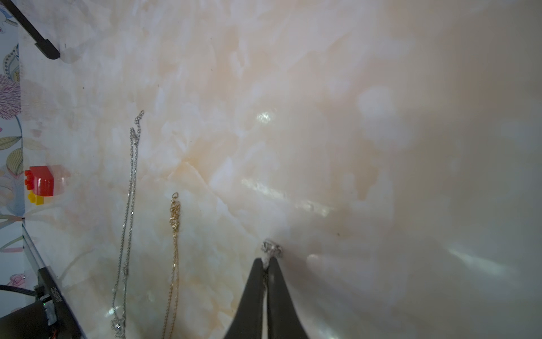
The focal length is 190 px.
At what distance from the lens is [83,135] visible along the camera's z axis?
235 millimetres

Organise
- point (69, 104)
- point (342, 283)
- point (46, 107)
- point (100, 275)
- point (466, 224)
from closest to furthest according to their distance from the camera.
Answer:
point (466, 224) → point (342, 283) → point (100, 275) → point (69, 104) → point (46, 107)

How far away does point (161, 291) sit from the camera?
162 millimetres

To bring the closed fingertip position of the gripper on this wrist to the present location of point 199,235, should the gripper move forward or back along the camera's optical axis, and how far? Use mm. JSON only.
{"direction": "forward", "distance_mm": 37}

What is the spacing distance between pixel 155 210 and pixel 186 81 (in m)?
0.102

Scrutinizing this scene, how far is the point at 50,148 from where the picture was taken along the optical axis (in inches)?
12.23

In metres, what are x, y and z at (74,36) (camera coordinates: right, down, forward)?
(-0.234, -0.144, 0.232)

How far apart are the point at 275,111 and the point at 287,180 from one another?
3.3cm

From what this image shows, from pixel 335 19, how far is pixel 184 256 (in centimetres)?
16.4

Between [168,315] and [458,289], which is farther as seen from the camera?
[168,315]

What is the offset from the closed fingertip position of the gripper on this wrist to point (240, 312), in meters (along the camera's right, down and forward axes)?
(-0.009, -0.004, -0.032)

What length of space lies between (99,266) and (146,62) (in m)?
0.234

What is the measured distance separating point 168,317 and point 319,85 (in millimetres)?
200

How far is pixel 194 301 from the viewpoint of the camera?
14.0 centimetres

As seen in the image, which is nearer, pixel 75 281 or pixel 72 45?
pixel 72 45

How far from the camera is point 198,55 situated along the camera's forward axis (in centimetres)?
12.3

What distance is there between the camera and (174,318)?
154 millimetres

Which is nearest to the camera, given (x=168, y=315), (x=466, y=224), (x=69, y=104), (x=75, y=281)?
(x=466, y=224)

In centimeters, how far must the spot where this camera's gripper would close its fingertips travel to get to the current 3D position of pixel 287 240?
1.8

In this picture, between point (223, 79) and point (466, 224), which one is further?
point (223, 79)

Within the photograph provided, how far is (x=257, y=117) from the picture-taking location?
0.336 feet

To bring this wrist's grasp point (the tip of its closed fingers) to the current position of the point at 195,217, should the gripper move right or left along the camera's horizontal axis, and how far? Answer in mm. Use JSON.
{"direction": "left", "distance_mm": 49}

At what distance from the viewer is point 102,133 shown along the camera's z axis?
20.5cm

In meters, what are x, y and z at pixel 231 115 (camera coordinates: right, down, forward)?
(-0.019, -0.026, 0.111)

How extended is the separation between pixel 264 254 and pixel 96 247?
0.246 metres

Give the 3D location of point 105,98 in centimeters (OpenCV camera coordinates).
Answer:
(-16.5, -6.2, 19.6)

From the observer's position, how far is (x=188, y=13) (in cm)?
12.5
